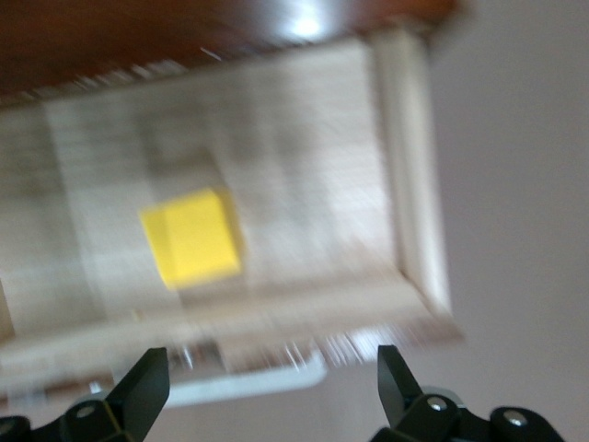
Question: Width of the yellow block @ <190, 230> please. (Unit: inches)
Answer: Maybe 2.4 inches.

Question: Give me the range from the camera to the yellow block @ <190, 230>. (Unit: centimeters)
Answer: Around 24.6 centimeters.

